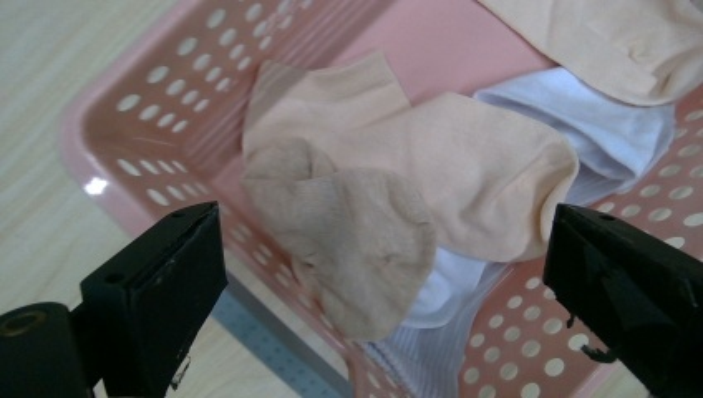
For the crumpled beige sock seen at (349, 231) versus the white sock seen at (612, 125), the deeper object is the white sock.
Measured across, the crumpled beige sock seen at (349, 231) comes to 3.0 inches.
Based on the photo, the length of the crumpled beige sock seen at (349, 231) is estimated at 4.3 inches.
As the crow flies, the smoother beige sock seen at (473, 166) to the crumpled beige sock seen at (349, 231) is 3.1 inches.
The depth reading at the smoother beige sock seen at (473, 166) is 7.6 inches.
